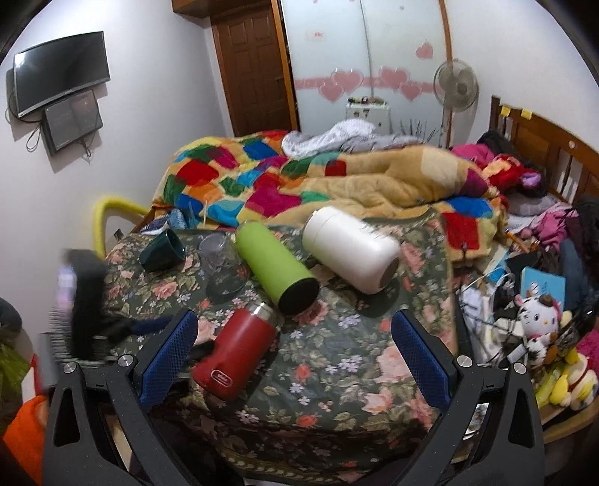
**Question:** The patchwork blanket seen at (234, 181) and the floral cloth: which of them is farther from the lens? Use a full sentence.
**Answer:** Between the patchwork blanket seen at (234, 181) and the floral cloth, the more distant from the lens is the patchwork blanket.

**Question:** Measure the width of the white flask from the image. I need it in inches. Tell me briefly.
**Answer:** The white flask measures 3.1 inches across.

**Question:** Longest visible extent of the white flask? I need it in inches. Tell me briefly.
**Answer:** The length of the white flask is about 5.7 inches.

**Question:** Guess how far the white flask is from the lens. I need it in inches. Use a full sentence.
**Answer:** The distance between the lens and the white flask is 10.8 inches.

